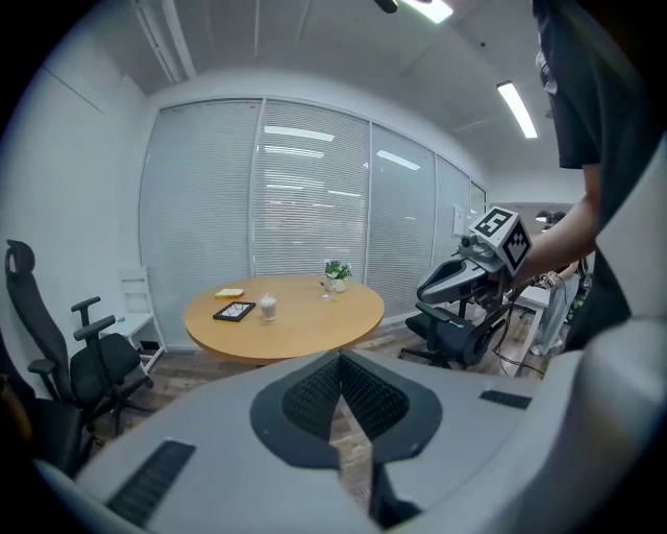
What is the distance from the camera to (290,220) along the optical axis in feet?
4.217

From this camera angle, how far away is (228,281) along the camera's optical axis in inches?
46.68

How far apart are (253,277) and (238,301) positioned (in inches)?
21.88

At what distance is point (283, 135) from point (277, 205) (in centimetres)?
66.8

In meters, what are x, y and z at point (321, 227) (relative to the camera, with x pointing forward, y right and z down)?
(1.390, -0.131, -0.365)

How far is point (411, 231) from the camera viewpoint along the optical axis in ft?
5.758

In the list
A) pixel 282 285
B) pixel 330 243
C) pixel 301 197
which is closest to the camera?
pixel 282 285

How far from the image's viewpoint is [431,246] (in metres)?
1.934

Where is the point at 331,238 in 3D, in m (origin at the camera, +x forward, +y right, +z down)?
(1.441, -0.037, -0.279)

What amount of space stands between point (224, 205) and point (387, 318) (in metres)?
2.077

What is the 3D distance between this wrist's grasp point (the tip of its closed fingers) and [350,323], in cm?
45.7

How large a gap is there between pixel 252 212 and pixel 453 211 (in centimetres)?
267.9

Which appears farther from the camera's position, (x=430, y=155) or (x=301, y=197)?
(x=430, y=155)

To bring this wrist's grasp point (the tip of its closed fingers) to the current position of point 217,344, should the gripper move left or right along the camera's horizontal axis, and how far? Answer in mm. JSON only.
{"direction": "left", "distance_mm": 346}

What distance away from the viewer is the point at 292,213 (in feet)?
4.198

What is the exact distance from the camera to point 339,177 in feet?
4.448

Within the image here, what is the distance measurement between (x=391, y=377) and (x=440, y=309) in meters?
1.573

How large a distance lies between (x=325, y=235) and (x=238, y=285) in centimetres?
84.1

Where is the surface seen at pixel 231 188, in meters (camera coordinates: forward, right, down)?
(1.064, -0.849, -0.654)

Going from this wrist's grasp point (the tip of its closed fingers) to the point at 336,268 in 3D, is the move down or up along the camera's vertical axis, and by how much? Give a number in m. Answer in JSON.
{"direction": "up", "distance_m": 0.051}

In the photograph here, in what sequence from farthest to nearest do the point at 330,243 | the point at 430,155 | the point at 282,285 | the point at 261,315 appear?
the point at 430,155 > the point at 330,243 > the point at 282,285 > the point at 261,315

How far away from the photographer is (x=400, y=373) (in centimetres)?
6.6

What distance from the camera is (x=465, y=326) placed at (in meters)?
0.965

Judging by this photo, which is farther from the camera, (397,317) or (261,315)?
(397,317)

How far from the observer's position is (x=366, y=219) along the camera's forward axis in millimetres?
1529

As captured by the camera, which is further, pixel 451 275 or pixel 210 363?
pixel 210 363

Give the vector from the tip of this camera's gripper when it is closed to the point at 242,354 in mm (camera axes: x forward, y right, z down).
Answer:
(234, -251, 170)
